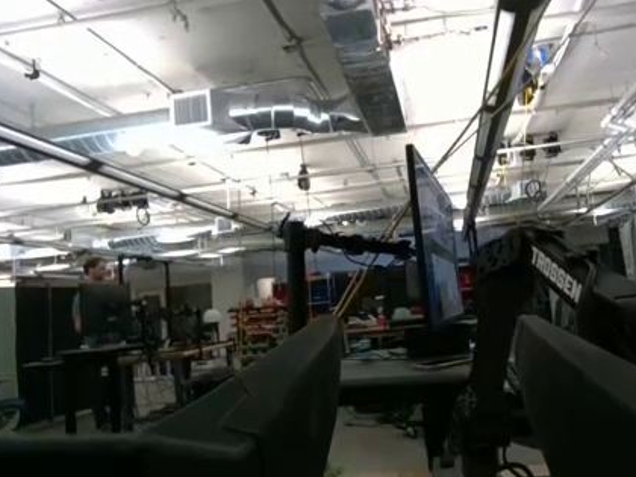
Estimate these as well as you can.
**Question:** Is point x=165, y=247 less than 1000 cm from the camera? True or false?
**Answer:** True

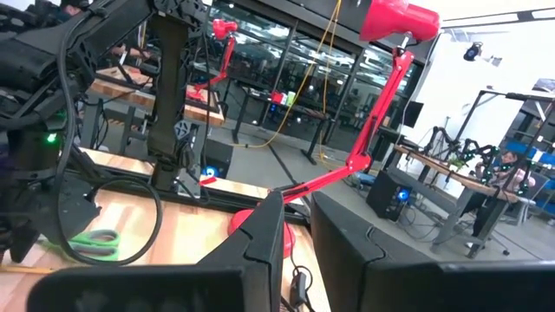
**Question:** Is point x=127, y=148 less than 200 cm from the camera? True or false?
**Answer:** False

